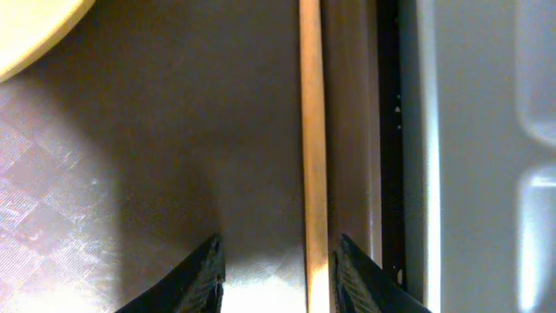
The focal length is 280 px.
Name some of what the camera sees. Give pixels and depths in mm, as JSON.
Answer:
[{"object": "chopstick", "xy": [313, 130], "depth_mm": 100}]

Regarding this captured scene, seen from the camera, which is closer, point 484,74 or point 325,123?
point 484,74

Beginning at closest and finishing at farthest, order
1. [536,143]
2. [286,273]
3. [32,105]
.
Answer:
[536,143], [32,105], [286,273]

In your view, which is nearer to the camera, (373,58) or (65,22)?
(65,22)

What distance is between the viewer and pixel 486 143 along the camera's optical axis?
63 mm

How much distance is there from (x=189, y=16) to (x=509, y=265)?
4.29 inches

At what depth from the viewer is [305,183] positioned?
0.103 meters

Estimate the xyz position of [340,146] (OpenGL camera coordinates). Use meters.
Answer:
(0.023, 0.003, -0.100)

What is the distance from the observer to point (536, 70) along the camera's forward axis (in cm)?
5.5

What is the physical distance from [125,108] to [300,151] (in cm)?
6.0

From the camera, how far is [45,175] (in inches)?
3.37

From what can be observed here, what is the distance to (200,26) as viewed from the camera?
0.303ft

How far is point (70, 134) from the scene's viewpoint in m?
0.086

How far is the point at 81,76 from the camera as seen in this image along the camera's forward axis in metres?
0.086

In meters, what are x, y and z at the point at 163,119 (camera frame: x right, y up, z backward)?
(-0.036, 0.012, -0.092)

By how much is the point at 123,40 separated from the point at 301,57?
5.8cm

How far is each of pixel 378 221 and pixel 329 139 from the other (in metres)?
0.033

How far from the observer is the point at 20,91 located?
0.272 feet
